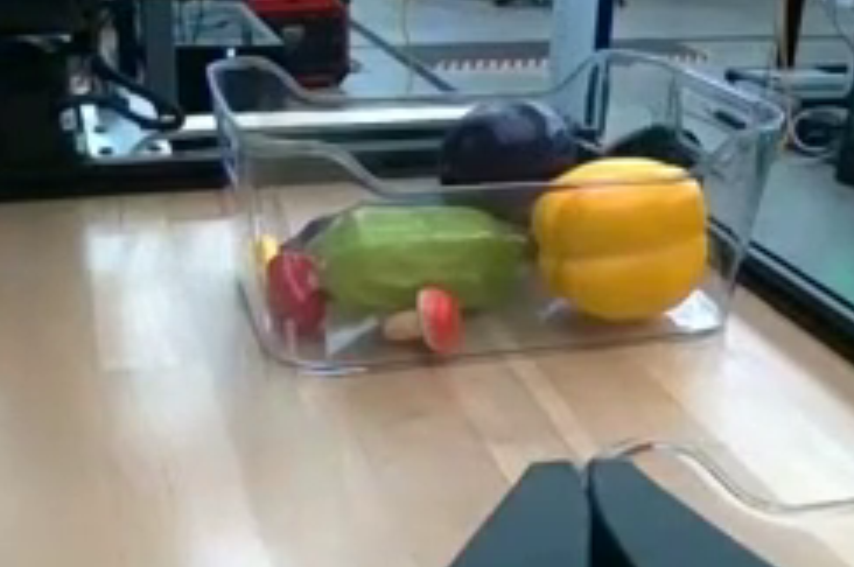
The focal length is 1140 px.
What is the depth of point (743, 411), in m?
0.480
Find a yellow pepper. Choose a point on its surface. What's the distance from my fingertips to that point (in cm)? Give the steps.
Where the fingertips would meet: at (568, 538), depth ≈ 10.9 cm
Yellow pepper: at (624, 204), depth ≈ 54.2 cm
Forward = object depth − fingertip depth = 54.2 − 10.9 = 43.3 cm
Right of the fingertips ≈ 6.9 cm
Down from the fingertips ≈ -8.5 cm
Distance = √(forward² + right² + down²) = √(43.3² + 6.9² + (-8.5)²) = 44.7 cm
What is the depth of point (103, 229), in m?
0.664
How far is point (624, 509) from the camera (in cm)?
9.4
